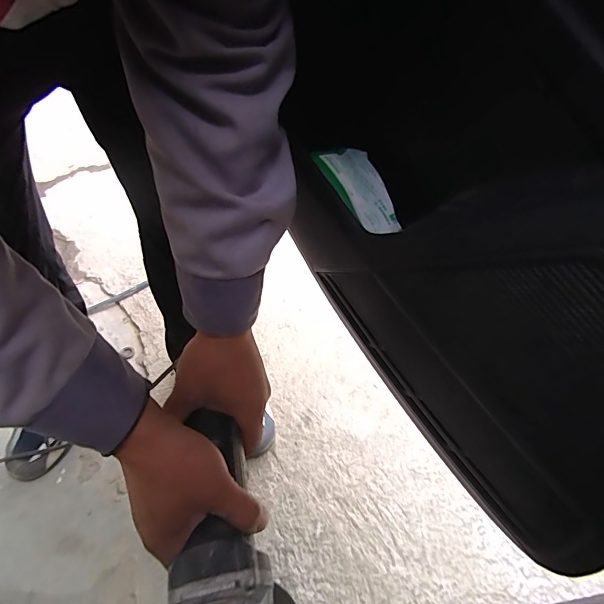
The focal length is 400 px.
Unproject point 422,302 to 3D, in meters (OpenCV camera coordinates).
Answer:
(0.081, 0.000, 0.271)

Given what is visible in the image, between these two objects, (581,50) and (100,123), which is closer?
(581,50)

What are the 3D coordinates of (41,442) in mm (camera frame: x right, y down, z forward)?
(-459, 248, 713)

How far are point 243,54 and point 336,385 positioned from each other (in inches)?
27.78

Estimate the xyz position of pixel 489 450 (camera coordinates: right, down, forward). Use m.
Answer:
(0.122, 0.097, 0.264)

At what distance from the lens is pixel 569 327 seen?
0.194 metres

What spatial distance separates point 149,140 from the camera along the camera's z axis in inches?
12.37

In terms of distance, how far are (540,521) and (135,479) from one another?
28.0 centimetres

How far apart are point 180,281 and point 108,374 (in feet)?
0.321

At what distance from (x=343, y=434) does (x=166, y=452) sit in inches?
21.46

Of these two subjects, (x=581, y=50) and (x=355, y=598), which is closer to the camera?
(x=581, y=50)

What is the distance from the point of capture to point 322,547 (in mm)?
655

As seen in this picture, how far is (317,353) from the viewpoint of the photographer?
0.941 meters

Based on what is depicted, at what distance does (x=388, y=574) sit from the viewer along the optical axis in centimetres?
63.0

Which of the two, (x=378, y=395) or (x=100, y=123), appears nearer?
(x=100, y=123)

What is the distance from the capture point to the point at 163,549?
30.4 centimetres

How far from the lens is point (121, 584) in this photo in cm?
61.4

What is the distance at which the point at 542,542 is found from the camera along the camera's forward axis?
260mm

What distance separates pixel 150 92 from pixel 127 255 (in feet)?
3.218

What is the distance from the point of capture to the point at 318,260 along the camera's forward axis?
411mm

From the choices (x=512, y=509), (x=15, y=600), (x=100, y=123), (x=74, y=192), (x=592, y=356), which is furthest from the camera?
(x=74, y=192)

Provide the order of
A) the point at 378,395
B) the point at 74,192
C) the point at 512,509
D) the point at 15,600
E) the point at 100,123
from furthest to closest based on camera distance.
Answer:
the point at 74,192 → the point at 378,395 → the point at 15,600 → the point at 100,123 → the point at 512,509

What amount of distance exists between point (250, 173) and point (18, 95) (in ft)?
1.369
